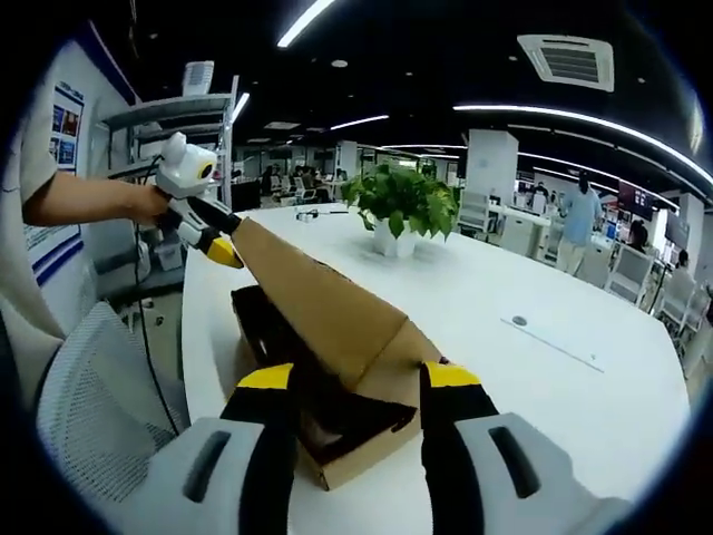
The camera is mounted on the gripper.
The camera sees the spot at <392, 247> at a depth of 75 cm.
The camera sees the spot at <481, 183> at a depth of 480 cm.
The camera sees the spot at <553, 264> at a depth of 208 cm.
